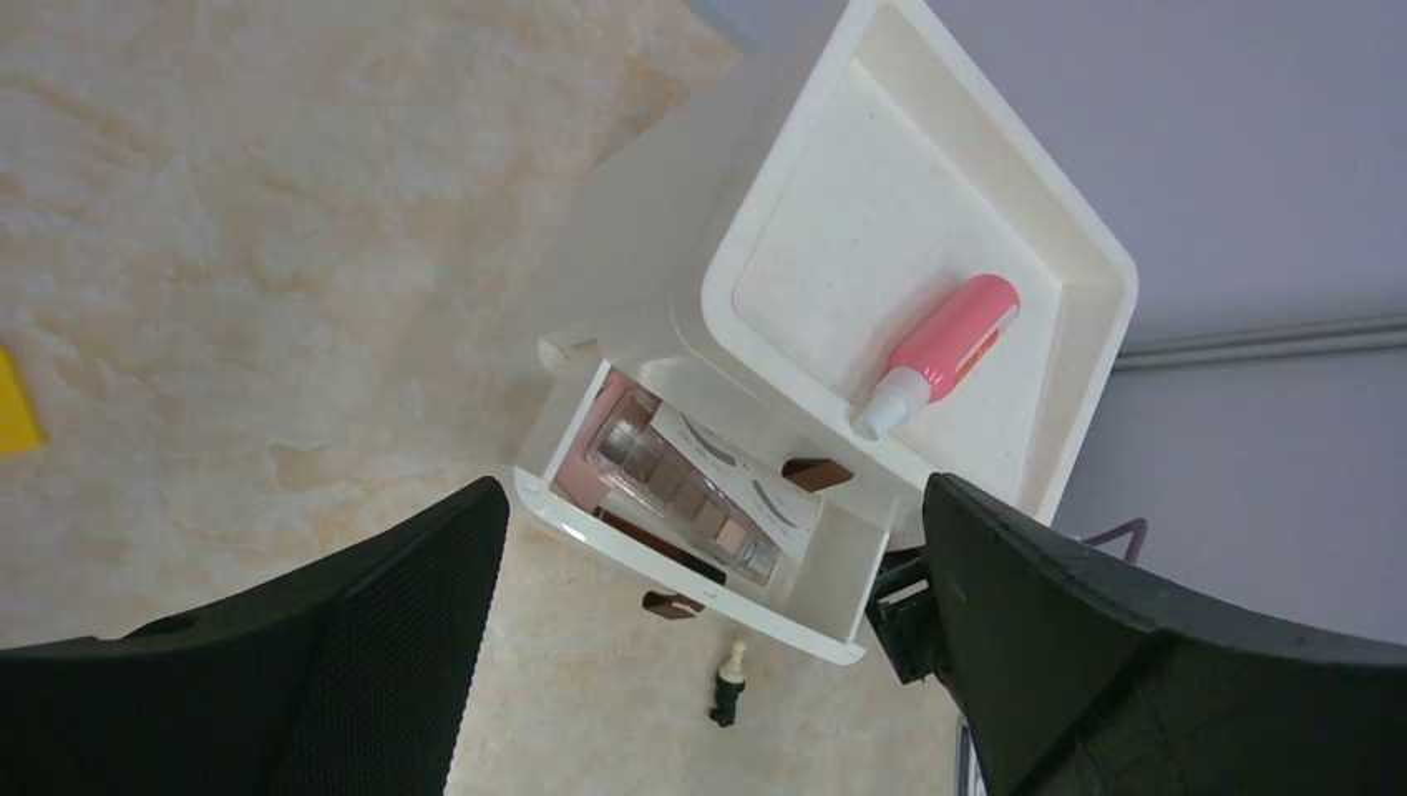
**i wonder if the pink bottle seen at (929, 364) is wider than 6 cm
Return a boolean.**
false

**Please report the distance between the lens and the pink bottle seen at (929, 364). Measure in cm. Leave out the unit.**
34.3

